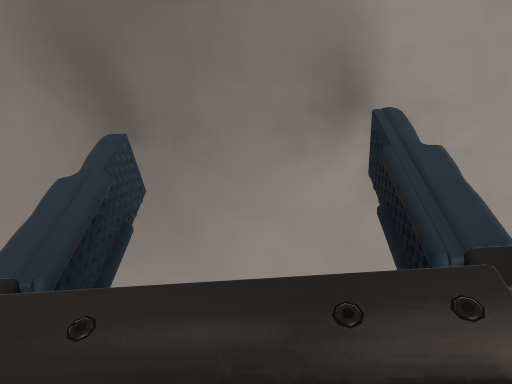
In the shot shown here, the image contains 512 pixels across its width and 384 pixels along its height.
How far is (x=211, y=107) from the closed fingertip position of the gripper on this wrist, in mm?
31

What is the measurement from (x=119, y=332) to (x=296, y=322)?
0.03 meters

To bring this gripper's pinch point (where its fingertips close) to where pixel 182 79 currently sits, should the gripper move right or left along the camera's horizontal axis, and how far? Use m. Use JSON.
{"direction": "left", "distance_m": 0.028}

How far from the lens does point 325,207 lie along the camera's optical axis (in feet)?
0.65

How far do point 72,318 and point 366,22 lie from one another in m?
0.14

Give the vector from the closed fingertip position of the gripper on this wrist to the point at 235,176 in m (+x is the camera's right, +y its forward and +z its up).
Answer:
(-0.008, 0.036, -0.008)

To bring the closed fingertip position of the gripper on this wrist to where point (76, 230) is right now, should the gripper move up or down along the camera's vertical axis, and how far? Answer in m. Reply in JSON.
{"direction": "down", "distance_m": 0.026}

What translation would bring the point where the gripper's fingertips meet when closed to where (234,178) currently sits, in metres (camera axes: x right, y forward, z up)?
(-0.008, 0.036, -0.009)

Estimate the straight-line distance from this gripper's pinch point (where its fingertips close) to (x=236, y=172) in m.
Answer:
0.04

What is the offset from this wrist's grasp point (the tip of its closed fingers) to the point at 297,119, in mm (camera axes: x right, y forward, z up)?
(20, 17, 16)

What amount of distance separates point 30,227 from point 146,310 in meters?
0.06

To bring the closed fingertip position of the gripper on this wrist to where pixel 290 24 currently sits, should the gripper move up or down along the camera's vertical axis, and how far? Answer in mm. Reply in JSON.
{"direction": "up", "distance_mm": 48}

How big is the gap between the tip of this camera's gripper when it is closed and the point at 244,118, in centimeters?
2.5

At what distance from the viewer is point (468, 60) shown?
0.15m

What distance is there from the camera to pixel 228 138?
0.579 ft

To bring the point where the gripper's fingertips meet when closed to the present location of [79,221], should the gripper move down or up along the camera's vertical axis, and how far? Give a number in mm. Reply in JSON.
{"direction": "down", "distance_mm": 23}

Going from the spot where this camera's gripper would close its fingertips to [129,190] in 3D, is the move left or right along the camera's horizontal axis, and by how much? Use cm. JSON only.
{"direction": "left", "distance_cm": 4.6}

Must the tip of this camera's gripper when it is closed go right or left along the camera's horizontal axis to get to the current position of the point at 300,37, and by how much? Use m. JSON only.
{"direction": "right", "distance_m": 0.019}

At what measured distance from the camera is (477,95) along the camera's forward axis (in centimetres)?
16.2

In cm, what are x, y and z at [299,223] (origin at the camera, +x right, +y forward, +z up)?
(2.3, 20.4, -1.7)
